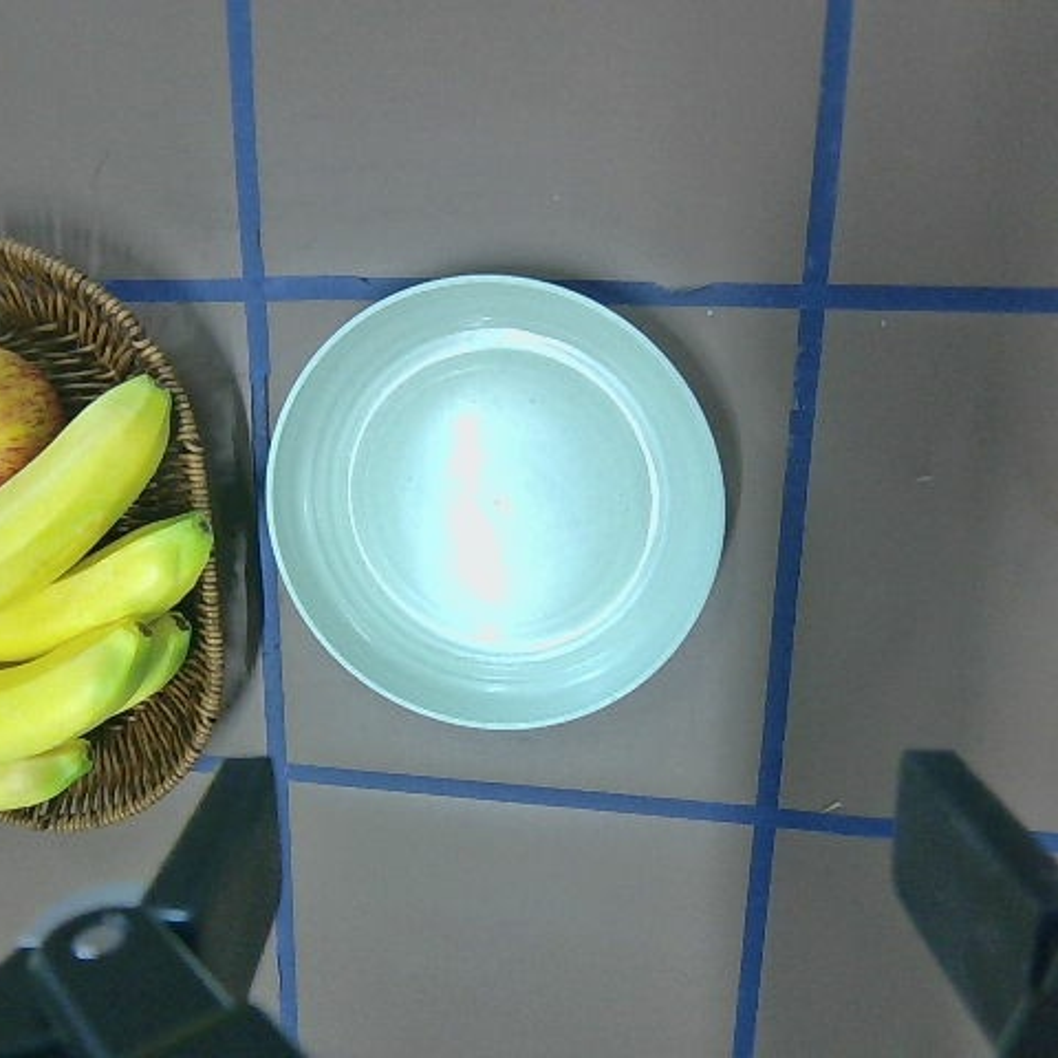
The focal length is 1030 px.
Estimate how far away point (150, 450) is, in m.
0.422
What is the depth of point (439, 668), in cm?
47.0
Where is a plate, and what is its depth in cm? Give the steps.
Pixel: (497, 486)
Endpoints: (267, 502), (724, 502)
Size in the image = 724 − 267 = 457 px
Physical size ≈ 19.6 cm
Distance = focal length × physical size ÷ size in the image = 1030 × 19.6 ÷ 457 = 44.2 cm
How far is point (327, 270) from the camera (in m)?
0.448
